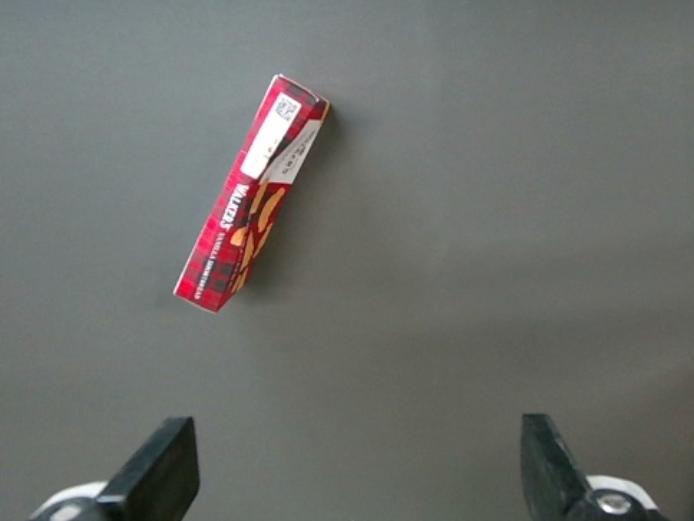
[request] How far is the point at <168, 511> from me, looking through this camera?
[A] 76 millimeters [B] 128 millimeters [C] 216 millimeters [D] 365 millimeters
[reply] [B] 128 millimeters
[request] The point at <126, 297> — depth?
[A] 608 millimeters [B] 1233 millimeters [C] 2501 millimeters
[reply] [A] 608 millimeters
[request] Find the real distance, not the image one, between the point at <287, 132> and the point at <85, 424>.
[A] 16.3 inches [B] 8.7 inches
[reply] [A] 16.3 inches
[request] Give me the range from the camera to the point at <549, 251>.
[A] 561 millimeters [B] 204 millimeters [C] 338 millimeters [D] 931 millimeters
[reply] [A] 561 millimeters
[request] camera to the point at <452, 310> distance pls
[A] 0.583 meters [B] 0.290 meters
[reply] [A] 0.583 meters
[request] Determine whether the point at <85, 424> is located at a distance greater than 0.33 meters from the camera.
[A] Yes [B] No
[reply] [A] Yes
